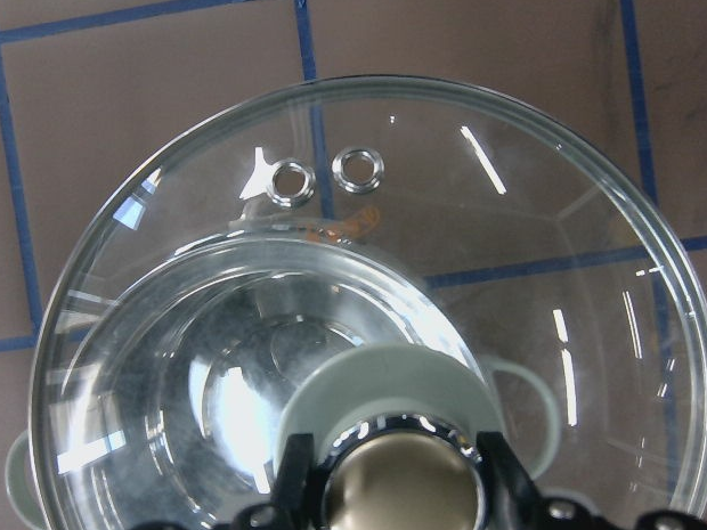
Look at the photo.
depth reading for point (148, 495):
21 cm
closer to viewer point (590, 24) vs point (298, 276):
point (298, 276)
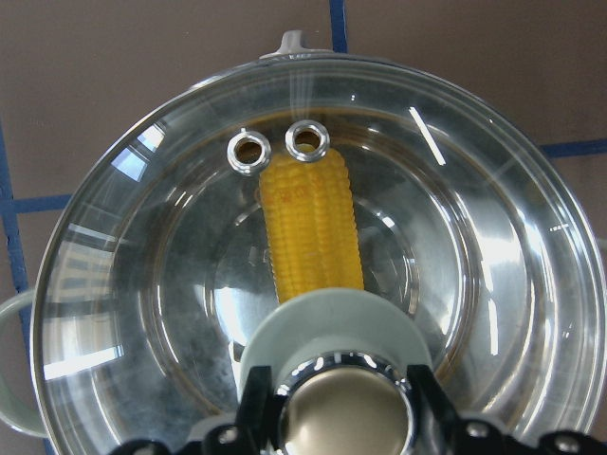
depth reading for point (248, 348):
16 cm
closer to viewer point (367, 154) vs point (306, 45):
point (367, 154)
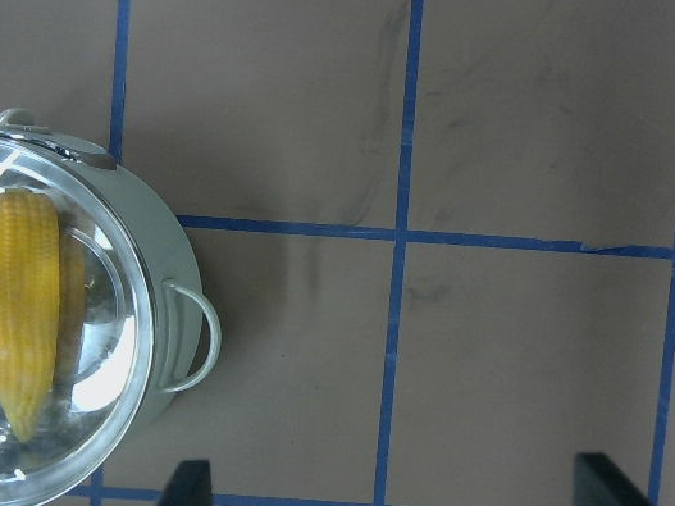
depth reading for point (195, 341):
44 cm
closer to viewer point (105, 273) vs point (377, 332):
point (105, 273)
